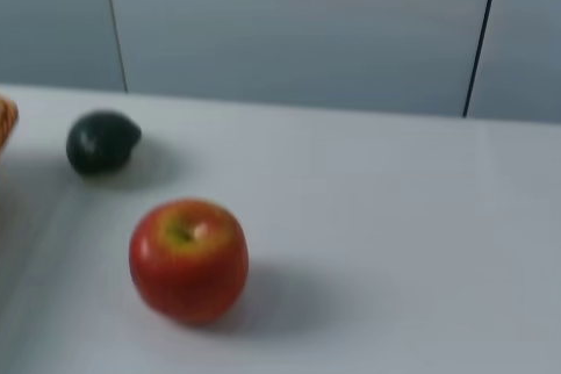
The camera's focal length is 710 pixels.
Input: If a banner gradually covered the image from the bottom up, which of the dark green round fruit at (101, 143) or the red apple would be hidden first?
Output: The red apple
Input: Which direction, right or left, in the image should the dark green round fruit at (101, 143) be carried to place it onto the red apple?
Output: Right
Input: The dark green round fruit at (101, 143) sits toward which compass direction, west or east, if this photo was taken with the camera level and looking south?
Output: East
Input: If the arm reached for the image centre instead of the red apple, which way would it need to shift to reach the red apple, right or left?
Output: Left
